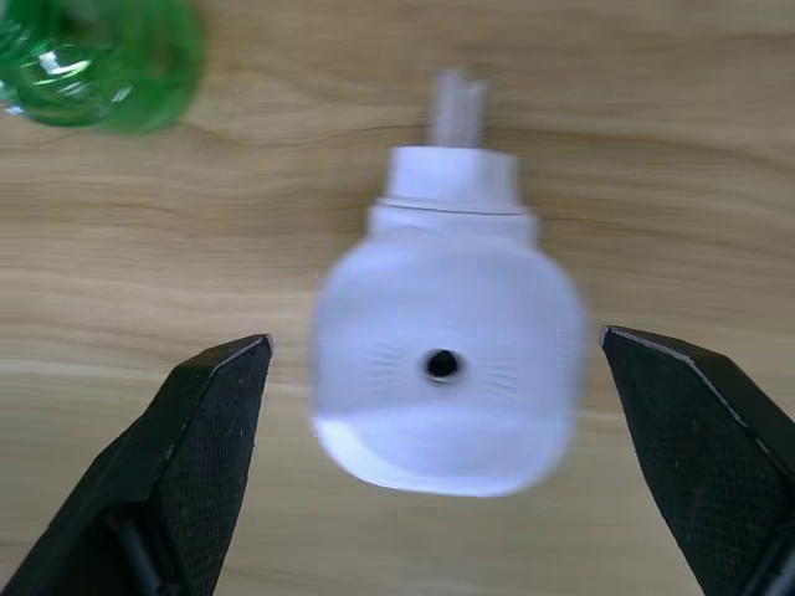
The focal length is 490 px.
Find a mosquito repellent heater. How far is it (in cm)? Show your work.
Location: (446, 360)
Edge pixels: (328, 274), (575, 292)
Size in the image = √((575 − 328)² + (292 − 274)²) = 248 px
True size ≈ 5.1 cm
Distance = focal length × true size / size in the image = 490 × 5.1 / 248 = 10.1 cm
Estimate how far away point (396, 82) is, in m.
0.126
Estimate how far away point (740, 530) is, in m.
0.063
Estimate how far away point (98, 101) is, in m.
0.118
